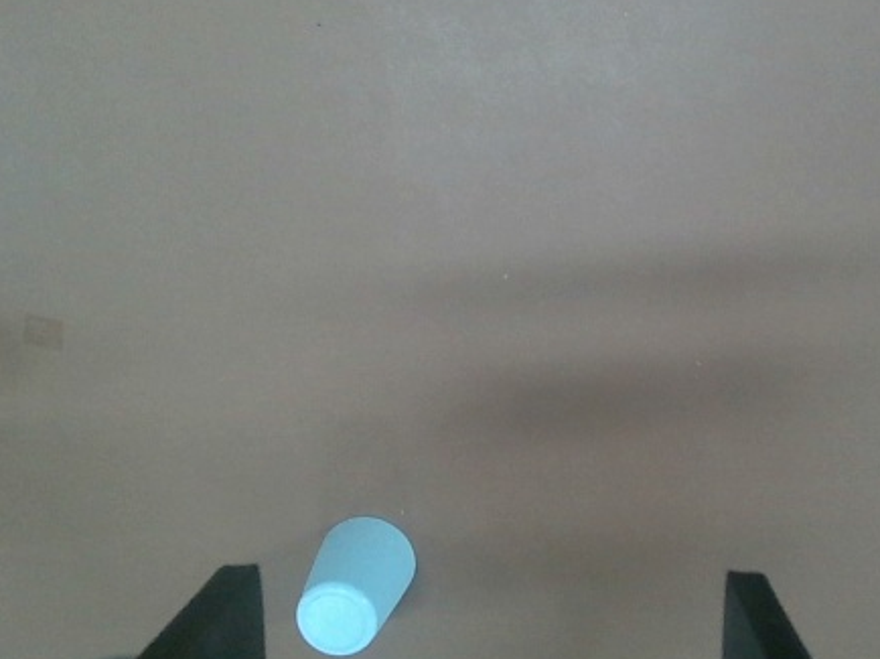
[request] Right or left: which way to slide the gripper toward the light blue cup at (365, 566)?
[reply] left
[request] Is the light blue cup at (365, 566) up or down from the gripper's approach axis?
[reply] down
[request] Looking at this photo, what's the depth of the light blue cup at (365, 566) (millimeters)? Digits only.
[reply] 556
